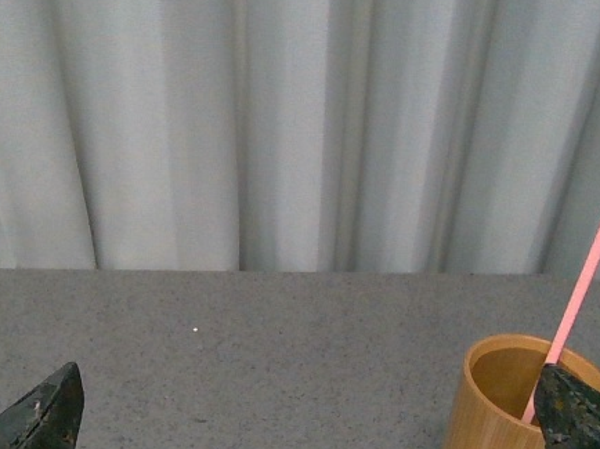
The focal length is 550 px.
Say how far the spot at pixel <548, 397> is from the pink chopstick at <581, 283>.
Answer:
approx. 27cm
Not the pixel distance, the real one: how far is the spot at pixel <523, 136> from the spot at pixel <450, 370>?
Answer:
approx. 27cm
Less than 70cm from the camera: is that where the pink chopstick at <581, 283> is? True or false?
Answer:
true
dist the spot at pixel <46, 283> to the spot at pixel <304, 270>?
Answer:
approx. 30cm
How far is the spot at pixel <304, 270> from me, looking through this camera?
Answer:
approx. 66cm
